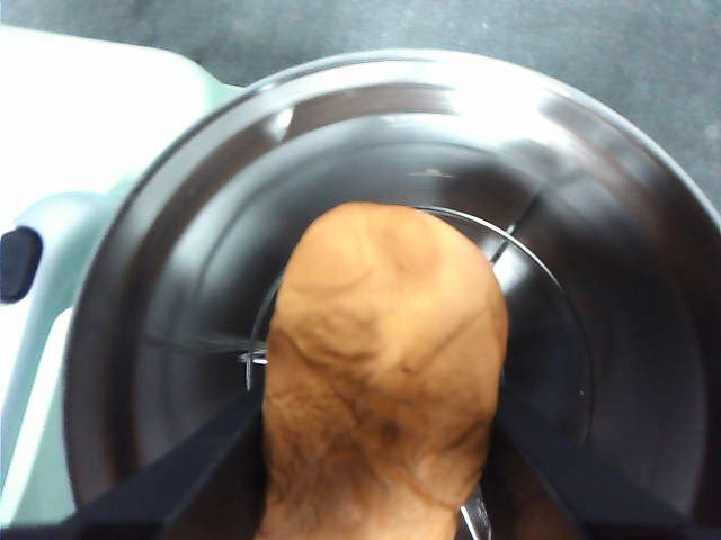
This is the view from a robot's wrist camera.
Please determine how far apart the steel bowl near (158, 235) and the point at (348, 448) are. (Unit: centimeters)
Straight line: 7 cm.
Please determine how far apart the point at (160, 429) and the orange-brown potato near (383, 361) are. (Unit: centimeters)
Straight line: 8 cm.
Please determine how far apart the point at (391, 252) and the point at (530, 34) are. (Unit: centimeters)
Straight line: 21 cm.
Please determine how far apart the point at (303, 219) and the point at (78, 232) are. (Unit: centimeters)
Straight line: 7 cm.
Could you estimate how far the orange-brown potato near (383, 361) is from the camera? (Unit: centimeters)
9 cm.
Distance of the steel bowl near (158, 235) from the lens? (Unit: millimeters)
About 123 mm from the camera.
